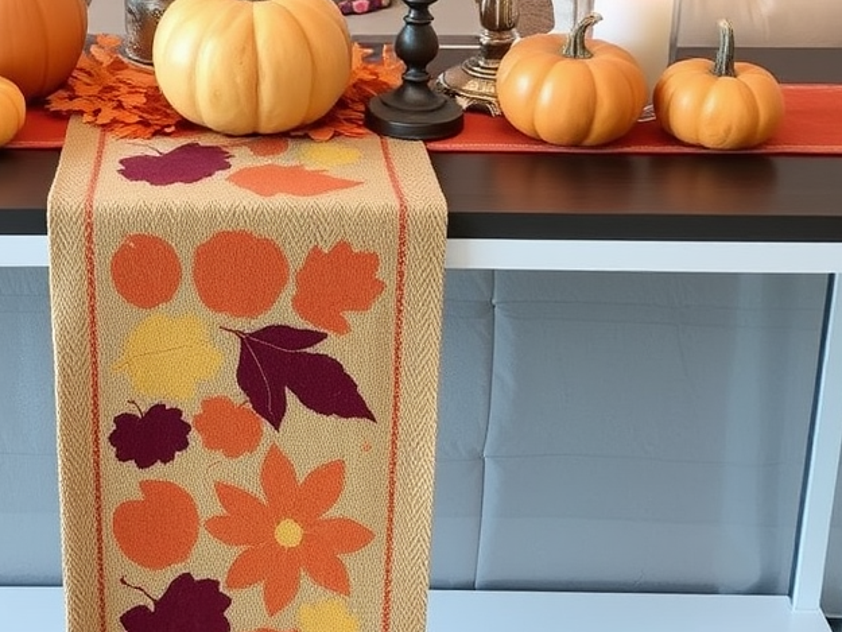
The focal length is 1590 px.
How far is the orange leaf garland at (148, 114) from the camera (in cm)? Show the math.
Edges: (68, 78), (392, 87)
Actual size ≈ 34.0 cm
Size in pixels = √((392 − 68)² + (87 − 78)²) = 324 px
Depth = focal length × actual size ÷ size in pixels = 1590 × 34.0 ÷ 324 = 166.9 cm
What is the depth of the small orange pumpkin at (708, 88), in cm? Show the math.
Edges: (679, 60), (755, 149)
Actual size ≈ 11.3 cm
Size in pixels = √((755 − 679)² + (149 − 60)²) = 117 px
Depth = focal length × actual size ÷ size in pixels = 1590 × 11.3 ÷ 117 = 153.6 cm
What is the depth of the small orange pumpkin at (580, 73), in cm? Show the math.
Edges: (495, 86), (648, 87)
Actual size ≈ 14.8 cm
Size in pixels = √((648 − 495)² + (87 − 86)²) = 153 px
Depth = focal length × actual size ÷ size in pixels = 1590 × 14.8 ÷ 153 = 153.8 cm
